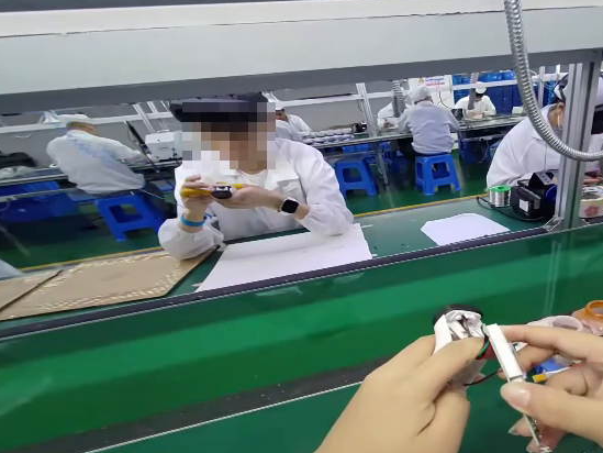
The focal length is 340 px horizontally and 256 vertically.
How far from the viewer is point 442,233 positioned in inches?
32.72

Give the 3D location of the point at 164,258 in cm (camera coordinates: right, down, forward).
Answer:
(-35.4, 12.6, 115.5)

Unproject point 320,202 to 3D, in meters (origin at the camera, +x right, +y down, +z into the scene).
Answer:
(0.055, -0.088, 1.002)

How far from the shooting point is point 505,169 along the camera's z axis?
114.7cm

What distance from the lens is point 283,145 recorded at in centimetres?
104.5

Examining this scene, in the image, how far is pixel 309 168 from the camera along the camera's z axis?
1026 mm

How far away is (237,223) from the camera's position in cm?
115.5

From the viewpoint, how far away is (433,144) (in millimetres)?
3423

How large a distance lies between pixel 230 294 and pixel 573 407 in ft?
2.446

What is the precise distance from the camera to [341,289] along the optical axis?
31.88 inches

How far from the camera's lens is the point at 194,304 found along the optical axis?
2.632 feet

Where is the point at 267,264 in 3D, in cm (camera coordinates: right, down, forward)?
(-7.3, 12.2, 89.0)

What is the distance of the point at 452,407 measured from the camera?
0.153m
